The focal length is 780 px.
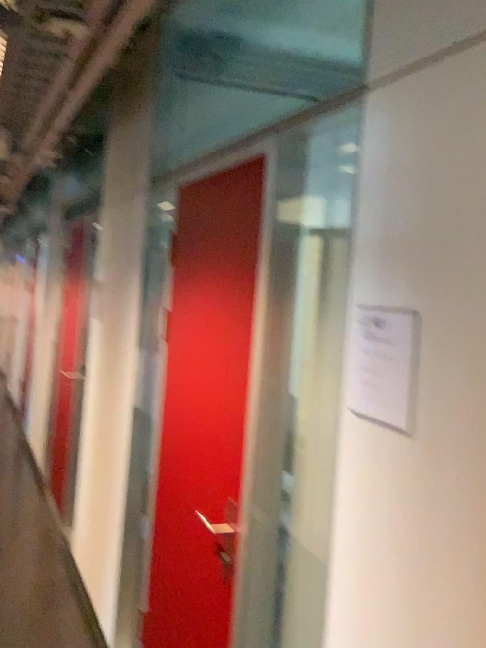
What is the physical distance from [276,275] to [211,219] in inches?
24.4

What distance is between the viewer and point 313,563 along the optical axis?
6.56ft

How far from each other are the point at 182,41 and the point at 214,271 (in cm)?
152

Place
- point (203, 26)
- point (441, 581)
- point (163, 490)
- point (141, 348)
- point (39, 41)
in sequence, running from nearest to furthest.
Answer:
1. point (441, 581)
2. point (39, 41)
3. point (163, 490)
4. point (203, 26)
5. point (141, 348)

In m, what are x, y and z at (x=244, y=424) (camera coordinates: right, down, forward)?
(0.00, 0.28, 2.24)

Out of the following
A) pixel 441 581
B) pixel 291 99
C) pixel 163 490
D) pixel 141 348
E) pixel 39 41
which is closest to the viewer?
pixel 441 581

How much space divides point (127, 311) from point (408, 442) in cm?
290

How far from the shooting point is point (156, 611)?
3177 millimetres

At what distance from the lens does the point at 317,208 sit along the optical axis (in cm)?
201

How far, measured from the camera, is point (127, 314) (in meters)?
4.16

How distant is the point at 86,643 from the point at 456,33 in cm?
345

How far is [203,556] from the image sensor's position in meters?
2.57

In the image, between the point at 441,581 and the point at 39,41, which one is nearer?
the point at 441,581

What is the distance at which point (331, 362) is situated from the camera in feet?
6.58

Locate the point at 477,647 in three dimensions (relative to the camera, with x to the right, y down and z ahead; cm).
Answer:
(35, 48, 121)

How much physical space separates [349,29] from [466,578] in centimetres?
317

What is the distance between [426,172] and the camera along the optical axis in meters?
1.41

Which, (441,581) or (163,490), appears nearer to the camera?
(441,581)

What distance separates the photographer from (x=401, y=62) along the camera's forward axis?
1526 millimetres

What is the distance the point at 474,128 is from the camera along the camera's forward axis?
1253 millimetres

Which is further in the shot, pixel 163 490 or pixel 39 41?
pixel 163 490

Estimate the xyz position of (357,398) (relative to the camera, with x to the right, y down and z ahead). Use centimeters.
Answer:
(24, 16, 165)

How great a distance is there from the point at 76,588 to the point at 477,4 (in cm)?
410
